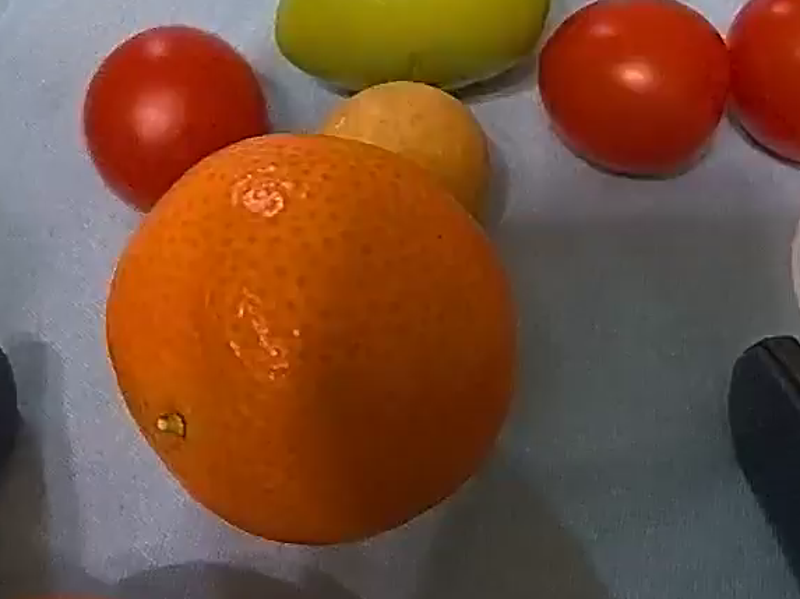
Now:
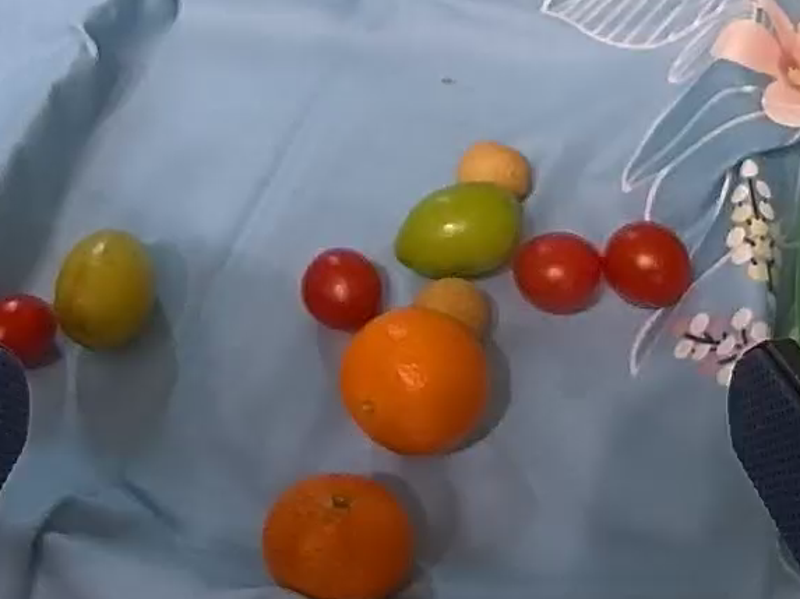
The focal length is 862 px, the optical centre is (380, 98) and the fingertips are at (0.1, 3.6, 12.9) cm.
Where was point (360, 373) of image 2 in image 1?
[154, 309]
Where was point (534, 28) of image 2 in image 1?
out of view
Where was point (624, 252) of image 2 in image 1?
[774, 38]
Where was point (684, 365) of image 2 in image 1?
out of view
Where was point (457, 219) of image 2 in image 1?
out of view
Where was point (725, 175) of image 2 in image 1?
out of view
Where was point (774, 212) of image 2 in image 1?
out of view
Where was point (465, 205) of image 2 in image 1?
out of view
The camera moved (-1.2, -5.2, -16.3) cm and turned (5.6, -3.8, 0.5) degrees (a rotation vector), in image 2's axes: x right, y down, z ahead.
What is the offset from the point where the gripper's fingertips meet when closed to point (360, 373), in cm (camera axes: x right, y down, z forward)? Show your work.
In image 1: (154, 309)
Lens distortion: small
With the camera's turn undone = (154, 309) rotated by (-5.6, 3.8, -0.5) degrees = (211, 399)
Shift in x = 211 - 360 = -149 px
Pixels from centre = 211 - 380 = -169 px
Depth = (focal length * move right - pixels from centre * move ahead) / shift = (862 * (-1.2) - (-169) * (-16.3)) / (-149) = (-1034.4 - 2754.7) / (-149) = -3789.1 / (-149) = 25.4 cm
Right of the camera ~ -0.6 cm
Down from the camera ~ 8.4 cm
From the fingertips = (right, down, depth) - fingertips = (-0.6, 8.4, 25.4) - (0.1, 3.6, 12.9) = (-0.7, 4.8, 12.5) cm
Between the fingers? no
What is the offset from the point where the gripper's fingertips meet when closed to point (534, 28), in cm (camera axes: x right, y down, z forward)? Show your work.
In image 1: out of view, so can't triangulate
Depth by eye ~ 38.2 cm
Right of the camera = (x - centre x) * depth / focal length = (534 - 380) * 38.2 / 862 = 6.8 cm
Down from the camera = (y - centre y) * depth / focal length = (28 - 98) * 38.2 / 862 = -3.1 cm
From the fingertips = (right, down, depth) - fingertips = (6.8, -3.1, 38.2) - (0.1, 3.6, 12.9) = (6.7, -6.7, 25.3) cm
Between the fingers? no
